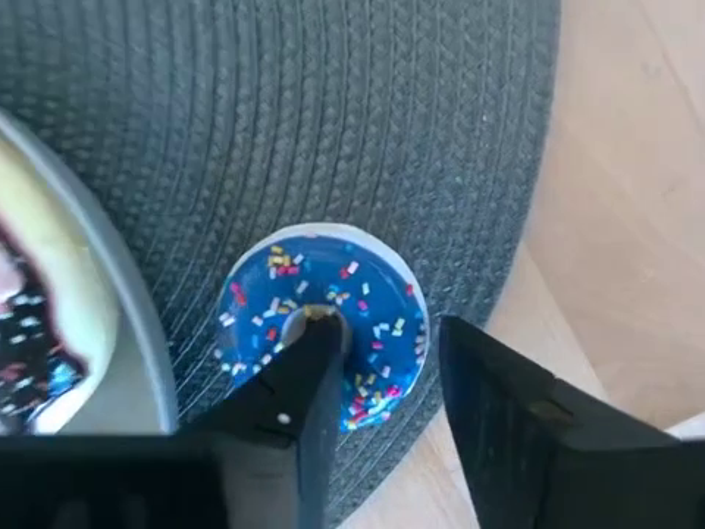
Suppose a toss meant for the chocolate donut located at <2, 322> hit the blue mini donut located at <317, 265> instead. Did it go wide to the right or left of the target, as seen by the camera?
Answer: right
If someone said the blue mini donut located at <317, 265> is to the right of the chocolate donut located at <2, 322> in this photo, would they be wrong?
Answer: no
